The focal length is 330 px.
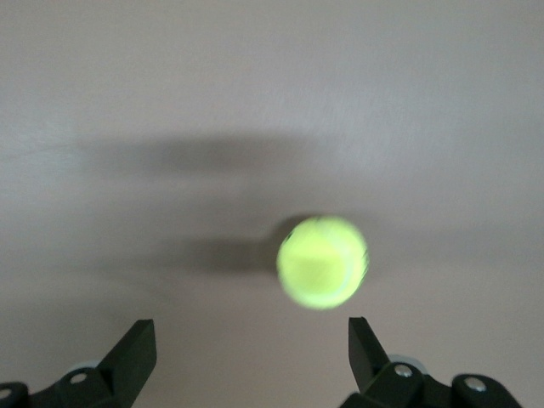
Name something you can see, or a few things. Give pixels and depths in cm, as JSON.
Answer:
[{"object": "ball", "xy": [323, 262], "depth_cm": 23.1}]

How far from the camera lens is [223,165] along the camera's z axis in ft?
0.915

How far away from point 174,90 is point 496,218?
0.292m

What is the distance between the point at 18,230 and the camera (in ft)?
0.971

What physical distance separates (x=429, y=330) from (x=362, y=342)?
21.5 centimetres

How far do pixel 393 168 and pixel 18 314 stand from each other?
371mm

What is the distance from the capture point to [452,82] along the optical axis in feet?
0.853

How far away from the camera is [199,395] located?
0.322 m

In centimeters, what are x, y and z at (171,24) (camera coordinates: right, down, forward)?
(-8.2, -14.5, 26.0)

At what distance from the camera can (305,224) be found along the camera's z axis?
0.252m

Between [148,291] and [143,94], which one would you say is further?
[148,291]

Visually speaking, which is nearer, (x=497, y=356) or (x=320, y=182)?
(x=320, y=182)

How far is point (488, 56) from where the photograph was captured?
0.256m

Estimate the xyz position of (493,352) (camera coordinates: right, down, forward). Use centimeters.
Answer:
(20.3, 13.6, 30.1)

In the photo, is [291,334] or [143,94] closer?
[143,94]

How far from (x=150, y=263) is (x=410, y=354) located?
0.834 feet

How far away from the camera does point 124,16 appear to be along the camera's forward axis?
261 mm

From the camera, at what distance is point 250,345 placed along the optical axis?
0.309 meters
